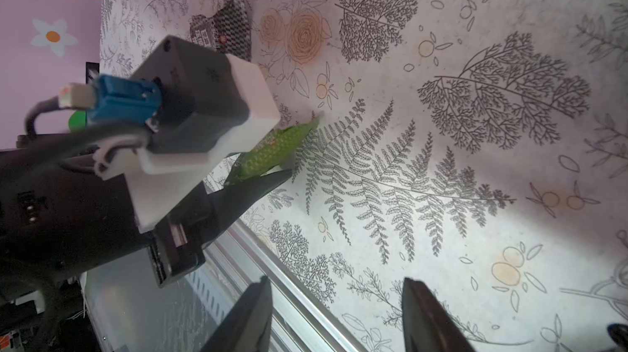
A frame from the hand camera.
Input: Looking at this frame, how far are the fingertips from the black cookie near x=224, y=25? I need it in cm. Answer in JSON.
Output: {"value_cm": 24.5}
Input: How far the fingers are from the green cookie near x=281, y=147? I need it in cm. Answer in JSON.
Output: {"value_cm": 13.2}
